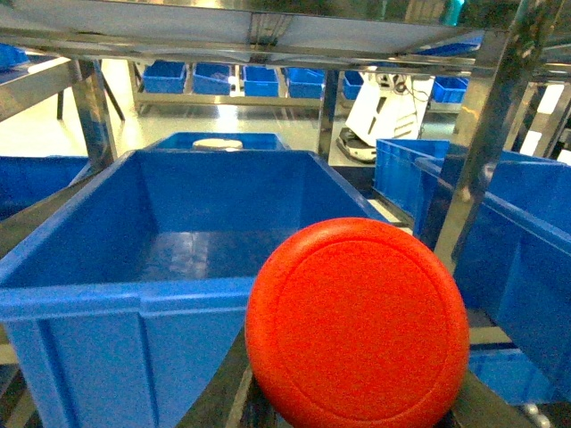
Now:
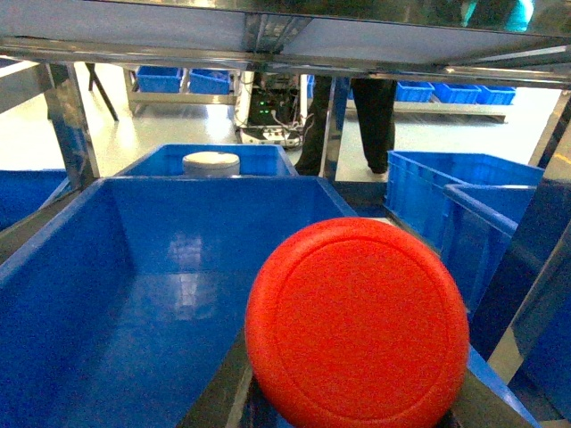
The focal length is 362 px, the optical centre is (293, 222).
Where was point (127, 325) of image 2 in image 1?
[152, 267]
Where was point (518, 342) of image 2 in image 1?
[450, 251]
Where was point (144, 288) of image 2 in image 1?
[164, 243]
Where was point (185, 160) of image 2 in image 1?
[194, 144]
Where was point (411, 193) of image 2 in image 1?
[395, 174]
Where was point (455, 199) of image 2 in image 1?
[423, 167]
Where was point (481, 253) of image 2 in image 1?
hidden
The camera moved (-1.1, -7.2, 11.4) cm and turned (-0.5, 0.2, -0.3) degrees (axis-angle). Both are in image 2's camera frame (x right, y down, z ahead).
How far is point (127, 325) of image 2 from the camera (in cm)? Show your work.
In image 1: (152, 267)
Lens distortion: small
With the camera's turn undone = (152, 267) rotated by (0.5, -0.2, 0.3) degrees = (150, 263)
Shift in y = 263 - 325 = -62 px
Pixels from centre = 263 - 222 = 41 px
Depth = (focal length * move down - pixels from centre * move ahead) / shift = (362 * (-7.2) - 41 * 11.4) / (-62) = (-2606.4 - 467.4) / (-62) = -3073.8 / (-62) = 49.6 cm
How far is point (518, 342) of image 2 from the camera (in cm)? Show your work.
In image 1: (450, 251)
Lens distortion: small
With the camera's turn undone = (450, 251) rotated by (0.5, -0.2, 0.3) degrees = (448, 249)
Shift in y = 249 - 342 = -93 px
Pixels from centre = 249 - 222 = 27 px
Depth = (focal length * move down - pixels from centre * move ahead) / shift = (362 * (-7.2) - 27 * 11.4) / (-93) = (-2606.4 - 307.8) / (-93) = -2914.2 / (-93) = 31.3 cm
